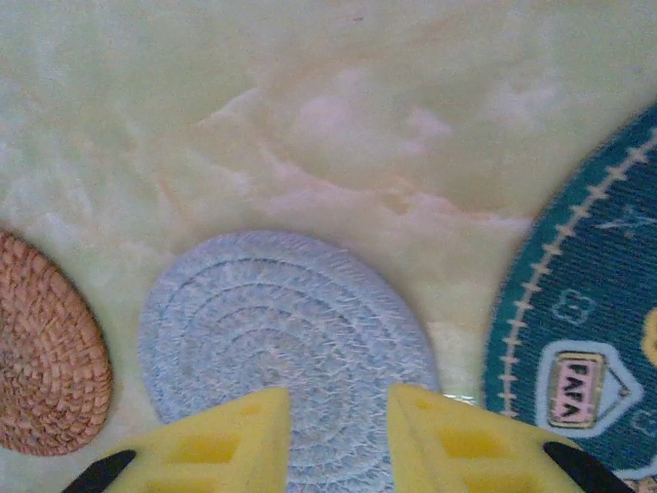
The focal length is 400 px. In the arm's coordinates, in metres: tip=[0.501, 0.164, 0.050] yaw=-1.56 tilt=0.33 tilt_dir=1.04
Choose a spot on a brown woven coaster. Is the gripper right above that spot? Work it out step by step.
Brown woven coaster: at (42, 359)
Going straight down, the gripper lands at: (364, 346)
Error right in the image ~ -0.130 m
Error up in the image ~ -0.023 m
Image right, in the arm's axes = (cos(yaw), sin(yaw)) = (cos(-1.56), sin(-1.56)) = (0.011, -1.000)
Image up, in the arm's axes = (-sin(yaw), cos(yaw)) = (1.000, 0.011)
Move = error right * image right + error up * image up = -0.130 * (0.011, -1.000) + (-0.023) * (1.000, 0.011) = (-0.024, 0.130) m
Target = tip + move = (0.501, 0.164) + (-0.024, 0.130) = (0.477, 0.294) m
Length of the move = sqrt((-0.024)**2 + 0.130**2) = 0.132 m
Lined up (within 0.02 m)? 0.132 >= 0.02, so no
